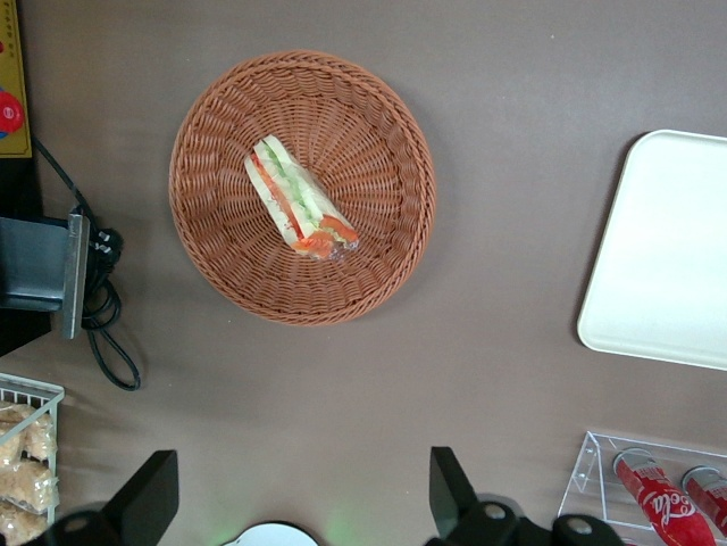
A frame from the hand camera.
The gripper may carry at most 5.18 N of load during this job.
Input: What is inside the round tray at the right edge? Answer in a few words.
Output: The tray is rectangular, and empty
Input: Not the pixel distance, the real one: how far is the sandwich near [301, 209] from the cream tray near [670, 262]?
Output: ~0.435 m
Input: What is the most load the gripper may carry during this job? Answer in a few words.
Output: 5.18 N
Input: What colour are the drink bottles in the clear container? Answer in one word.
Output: Red
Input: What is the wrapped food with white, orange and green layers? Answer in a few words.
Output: A sandwich
